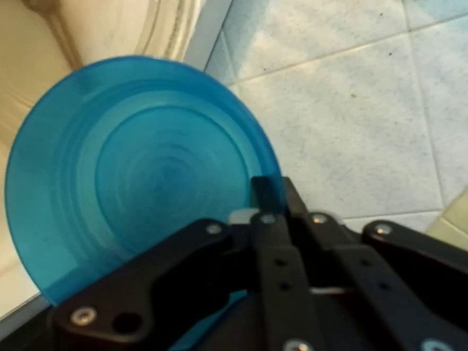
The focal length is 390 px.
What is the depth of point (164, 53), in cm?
24.0
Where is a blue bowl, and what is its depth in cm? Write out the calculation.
Position in the image: (153, 173)
Opposite edges: (6, 216), (241, 103)
Span in the image = √((241 - 6)² + (216 - 103)²) = 261 px
Actual span ≈ 11.1 cm
Depth = focal length · actual span / span in the image = 390 · 11.1 / 261 = 16.6 cm
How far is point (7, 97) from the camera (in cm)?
31.7
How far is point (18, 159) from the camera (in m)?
0.17
